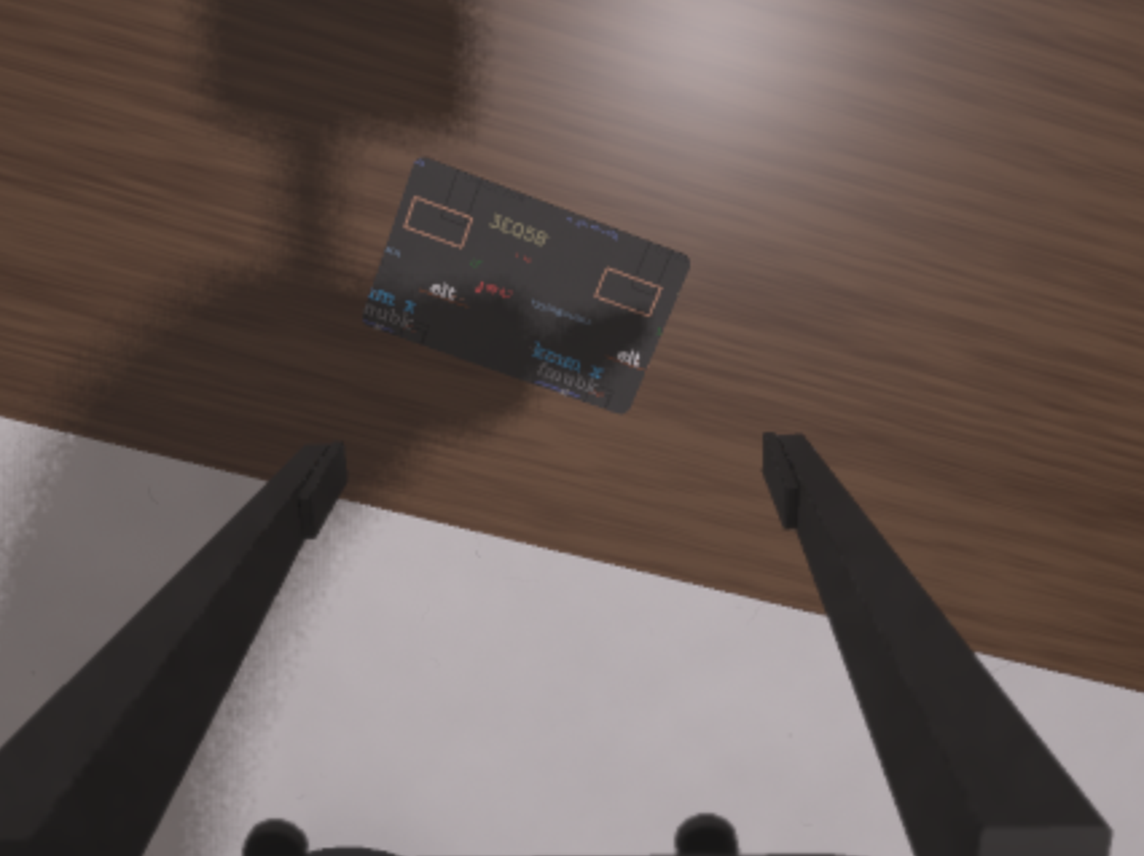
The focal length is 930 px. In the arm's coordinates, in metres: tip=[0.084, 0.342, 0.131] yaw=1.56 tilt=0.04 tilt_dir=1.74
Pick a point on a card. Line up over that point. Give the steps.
Card: pixel (525, 285)
Where the gripper would land: (556, 299)
Error right in the image ≈ -0.009 m
Error up in the image ≈ 0.005 m
Image right, in the arm's axes = (cos(yaw), sin(yaw)) = (cos(1.56), sin(1.56)) = (0.011, 1.000)
Image up, in the arm's axes = (-sin(yaw), cos(yaw)) = (-1.000, 0.011)
Move = error right × image right + error up × image up = -0.009 × (0.011, 1.000) + 0.005 × (-1.000, 0.011) = (-0.005, -0.009) m
Target = tip + move = (0.084, 0.342) + (-0.005, -0.009) = (0.079, 0.333) m
Distance to move = √((-0.005)² + (-0.009)²) = 0.010 m
Lined up before the move (within 0.02 m)? 0.010 < 0.02, so yes
